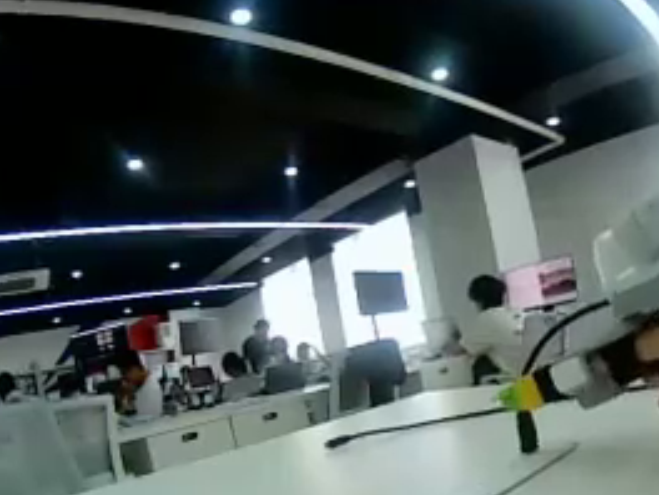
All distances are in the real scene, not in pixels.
Q: How much is the distance from point (310,371) to point (358,278)?
A: Approx. 89 cm
Q: At what distance from the camera does point (590,386) appear?
A: Approx. 34 cm
Q: Between point (497,251) and point (163,306), which is at greater depth?
A: Point (163,306)
Q: Of point (358,278) and point (210,413), which lies nearer to the camera?
A: Point (210,413)
Q: How far is it from point (210,413) over to point (163,306)?
A: Approx. 524 cm
Q: Range to point (463,258)?
A: Approx. 447 cm
